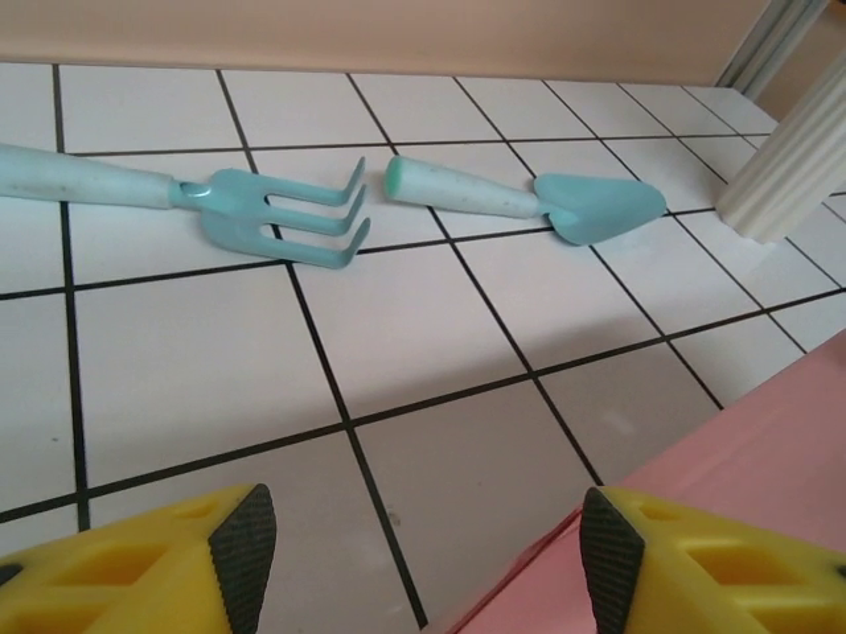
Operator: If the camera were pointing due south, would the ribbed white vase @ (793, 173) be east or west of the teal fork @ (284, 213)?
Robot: west
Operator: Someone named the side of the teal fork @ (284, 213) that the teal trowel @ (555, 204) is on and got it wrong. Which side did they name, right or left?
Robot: left
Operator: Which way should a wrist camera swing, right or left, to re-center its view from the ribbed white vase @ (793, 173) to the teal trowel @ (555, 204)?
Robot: left
